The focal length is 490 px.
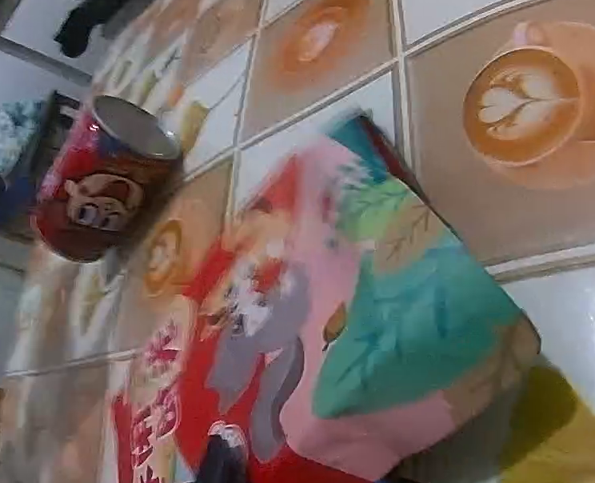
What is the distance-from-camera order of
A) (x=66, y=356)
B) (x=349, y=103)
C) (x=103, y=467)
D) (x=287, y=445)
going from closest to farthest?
(x=287, y=445) → (x=349, y=103) → (x=103, y=467) → (x=66, y=356)

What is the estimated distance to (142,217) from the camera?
1.008 feet

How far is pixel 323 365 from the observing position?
0.102 m

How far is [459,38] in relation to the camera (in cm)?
16.5

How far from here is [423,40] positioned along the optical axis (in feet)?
0.586

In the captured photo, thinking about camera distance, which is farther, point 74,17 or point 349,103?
point 74,17

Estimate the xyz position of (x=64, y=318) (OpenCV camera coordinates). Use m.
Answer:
(-0.187, 0.056, 0.361)

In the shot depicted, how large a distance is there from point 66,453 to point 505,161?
31.0cm

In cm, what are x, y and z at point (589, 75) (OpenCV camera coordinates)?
(8.5, -5.3, 12.2)

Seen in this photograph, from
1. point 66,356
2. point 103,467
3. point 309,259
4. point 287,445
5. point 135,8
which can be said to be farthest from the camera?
point 135,8

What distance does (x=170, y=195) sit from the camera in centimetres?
28.7

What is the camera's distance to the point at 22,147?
137.4 cm

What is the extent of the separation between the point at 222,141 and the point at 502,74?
0.526 feet

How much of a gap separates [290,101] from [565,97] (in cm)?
13.5

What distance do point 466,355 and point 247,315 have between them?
0.217ft

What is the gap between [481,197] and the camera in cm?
13.6

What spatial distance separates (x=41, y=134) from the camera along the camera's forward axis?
135.4cm

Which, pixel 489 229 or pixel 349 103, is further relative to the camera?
pixel 349 103

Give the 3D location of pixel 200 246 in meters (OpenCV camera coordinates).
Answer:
(-0.048, 0.002, 0.242)

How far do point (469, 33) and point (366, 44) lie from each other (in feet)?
0.177

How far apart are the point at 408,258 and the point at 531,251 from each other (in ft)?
0.140

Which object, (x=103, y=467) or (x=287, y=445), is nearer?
(x=287, y=445)

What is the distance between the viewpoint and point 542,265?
0.115 metres
